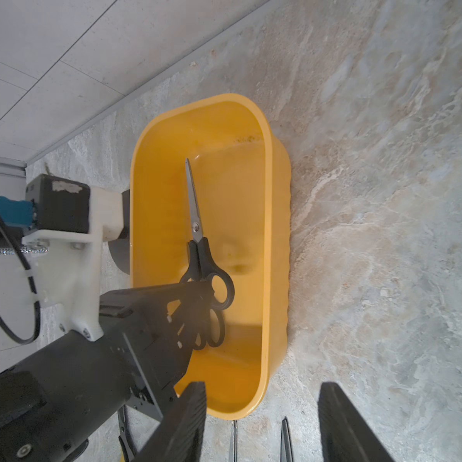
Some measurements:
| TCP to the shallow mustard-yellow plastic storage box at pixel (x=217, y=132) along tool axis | 224 millimetres. |
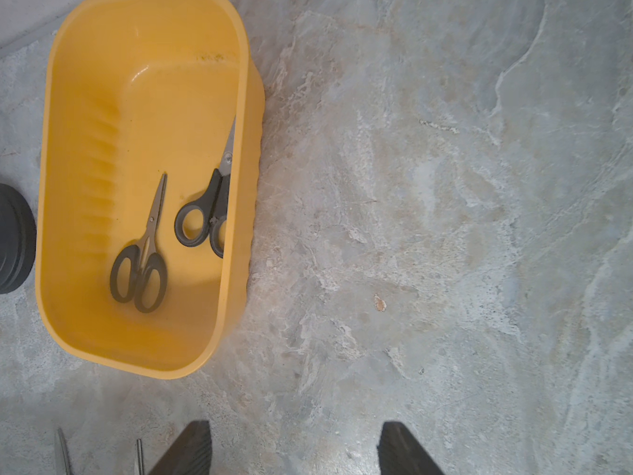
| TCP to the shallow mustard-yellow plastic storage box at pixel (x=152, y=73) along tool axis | 268 millimetres. |
